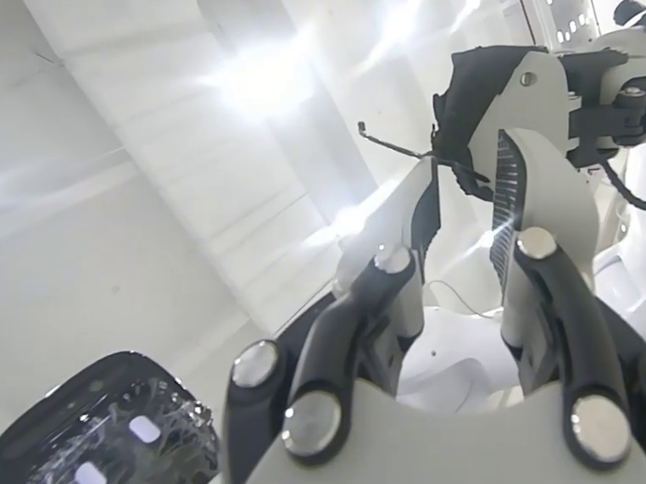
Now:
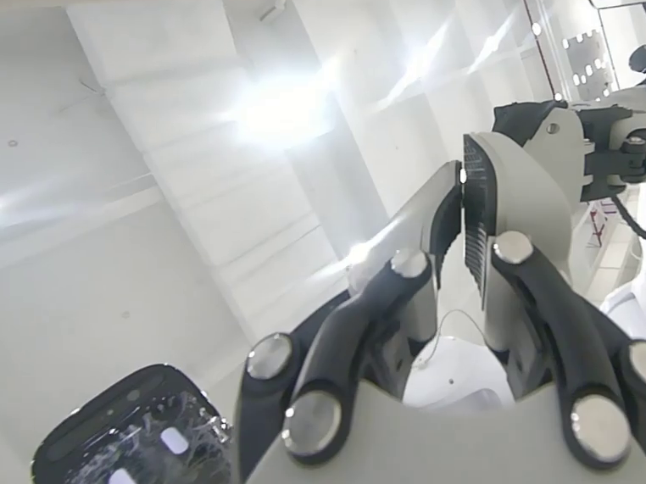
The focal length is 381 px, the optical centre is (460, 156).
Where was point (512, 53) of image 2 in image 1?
[495, 10]
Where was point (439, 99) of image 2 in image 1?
[421, 61]
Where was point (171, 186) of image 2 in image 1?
[146, 161]
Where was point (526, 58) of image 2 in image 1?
[509, 15]
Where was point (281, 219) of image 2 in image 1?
[265, 189]
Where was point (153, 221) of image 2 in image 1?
[132, 197]
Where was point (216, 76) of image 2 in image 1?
[182, 43]
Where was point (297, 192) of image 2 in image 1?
[280, 162]
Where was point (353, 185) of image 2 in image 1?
[337, 152]
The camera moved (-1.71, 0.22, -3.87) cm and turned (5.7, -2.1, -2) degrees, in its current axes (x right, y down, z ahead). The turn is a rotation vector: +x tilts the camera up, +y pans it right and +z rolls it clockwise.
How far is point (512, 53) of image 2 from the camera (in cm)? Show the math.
Same point in image 1: (495, 10)
Lens distortion: small
With the camera's turn undone = (495, 10) rotated by (-5.7, 2.1, 2) degrees = (512, 53)
Parallax in x = 512 − 512 = 0 px, too small to triangulate
Depth by eye ≈ 706.3 cm
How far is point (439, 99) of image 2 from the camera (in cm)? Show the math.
Same point in image 1: (421, 61)
Lens distortion: small
With the camera's turn undone = (421, 61) rotated by (-5.7, 2.1, 2) degrees = (438, 100)
Parallax in x = 438 − 439 = -1 px, too small to triangulate
Depth by eye ≈ 611.4 cm
